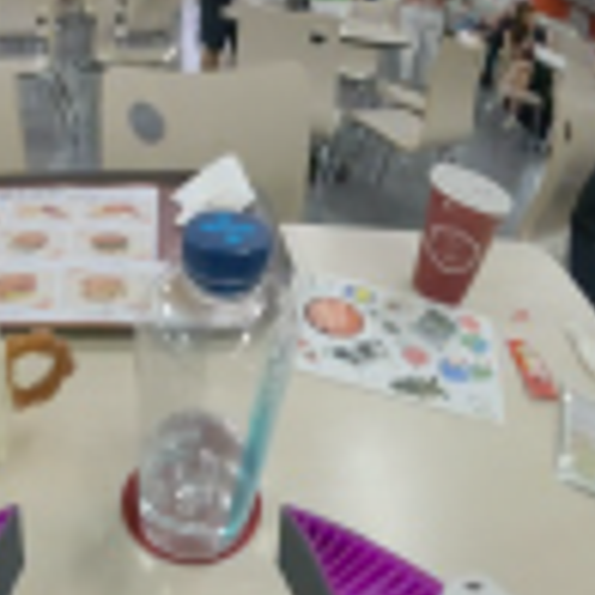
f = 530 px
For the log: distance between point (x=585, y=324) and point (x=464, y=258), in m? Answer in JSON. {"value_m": 0.227}
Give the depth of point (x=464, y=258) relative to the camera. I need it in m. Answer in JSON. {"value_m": 0.515}
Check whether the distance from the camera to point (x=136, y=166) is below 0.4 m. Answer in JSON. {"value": false}
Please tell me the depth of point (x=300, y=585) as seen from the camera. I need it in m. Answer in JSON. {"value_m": 0.120}
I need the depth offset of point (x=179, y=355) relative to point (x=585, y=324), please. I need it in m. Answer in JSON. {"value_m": -0.418}
